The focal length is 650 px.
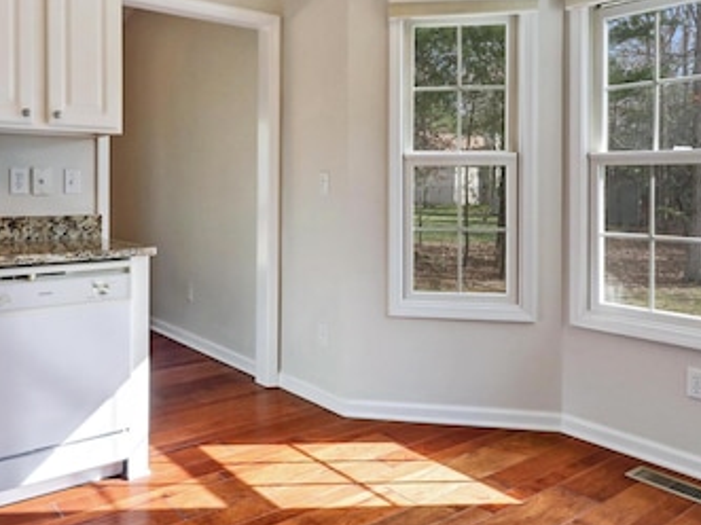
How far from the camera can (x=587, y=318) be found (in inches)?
121

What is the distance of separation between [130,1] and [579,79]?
2141mm

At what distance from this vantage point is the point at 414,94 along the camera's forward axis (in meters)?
3.22

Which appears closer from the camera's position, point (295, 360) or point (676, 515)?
point (676, 515)

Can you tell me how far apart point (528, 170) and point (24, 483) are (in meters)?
2.49

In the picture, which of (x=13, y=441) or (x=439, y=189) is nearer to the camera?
(x=13, y=441)

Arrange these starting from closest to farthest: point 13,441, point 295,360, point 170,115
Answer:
1. point 13,441
2. point 295,360
3. point 170,115

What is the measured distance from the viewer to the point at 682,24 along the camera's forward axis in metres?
2.71

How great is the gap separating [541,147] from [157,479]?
222 centimetres

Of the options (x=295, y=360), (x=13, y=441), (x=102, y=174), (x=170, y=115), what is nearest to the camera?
(x=13, y=441)

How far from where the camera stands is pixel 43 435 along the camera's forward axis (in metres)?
2.37

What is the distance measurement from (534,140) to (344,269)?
1.12m

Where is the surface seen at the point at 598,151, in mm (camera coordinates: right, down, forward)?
(1124, -518, 3015)

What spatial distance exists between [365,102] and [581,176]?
108 cm

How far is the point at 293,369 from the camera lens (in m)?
3.73

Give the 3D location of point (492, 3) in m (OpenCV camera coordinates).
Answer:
(0.67, -1.23, 3.02)

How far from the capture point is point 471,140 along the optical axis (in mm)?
3203

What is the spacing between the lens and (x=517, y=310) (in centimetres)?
321

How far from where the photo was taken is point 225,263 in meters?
4.27

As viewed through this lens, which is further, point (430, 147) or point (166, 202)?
point (166, 202)

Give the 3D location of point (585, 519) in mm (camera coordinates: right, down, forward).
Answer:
(811, 885, 2434)

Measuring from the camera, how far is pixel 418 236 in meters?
3.30

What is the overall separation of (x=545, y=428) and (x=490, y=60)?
1784 millimetres
